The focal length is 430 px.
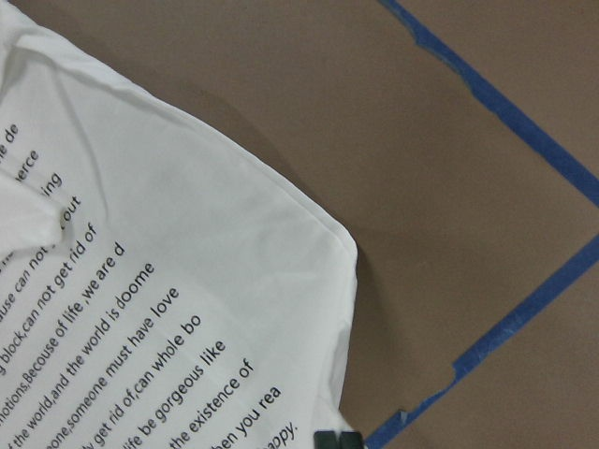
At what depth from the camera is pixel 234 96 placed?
0.261m

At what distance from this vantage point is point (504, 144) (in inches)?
9.01

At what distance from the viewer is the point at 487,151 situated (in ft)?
0.758

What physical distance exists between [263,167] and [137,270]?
0.359 ft

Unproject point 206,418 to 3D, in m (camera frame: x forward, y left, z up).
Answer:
(0.280, 0.061, -0.127)

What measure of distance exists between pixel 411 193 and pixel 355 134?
0.151 ft

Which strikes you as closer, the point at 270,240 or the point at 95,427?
the point at 270,240

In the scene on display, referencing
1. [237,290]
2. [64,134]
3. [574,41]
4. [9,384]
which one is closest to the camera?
[574,41]

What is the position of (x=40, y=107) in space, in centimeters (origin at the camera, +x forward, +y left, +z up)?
(29.3, 17.6, 7.9)

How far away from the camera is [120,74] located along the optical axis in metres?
0.277

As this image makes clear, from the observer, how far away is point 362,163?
0.810ft

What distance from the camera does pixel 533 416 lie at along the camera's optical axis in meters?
0.238

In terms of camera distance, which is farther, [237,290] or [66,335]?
[66,335]

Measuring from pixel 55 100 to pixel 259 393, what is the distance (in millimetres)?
235

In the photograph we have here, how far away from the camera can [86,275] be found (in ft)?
0.964

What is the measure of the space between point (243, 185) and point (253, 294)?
6.7cm

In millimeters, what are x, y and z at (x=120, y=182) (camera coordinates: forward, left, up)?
(283, 118, 26)

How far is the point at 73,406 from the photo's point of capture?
0.995ft

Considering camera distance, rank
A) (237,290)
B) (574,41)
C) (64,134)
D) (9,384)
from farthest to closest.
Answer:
(9,384), (64,134), (237,290), (574,41)

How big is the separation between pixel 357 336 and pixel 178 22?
0.219m

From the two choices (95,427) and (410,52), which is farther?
(95,427)

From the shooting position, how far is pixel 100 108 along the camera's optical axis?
28.3 centimetres

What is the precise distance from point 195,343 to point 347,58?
0.648 feet
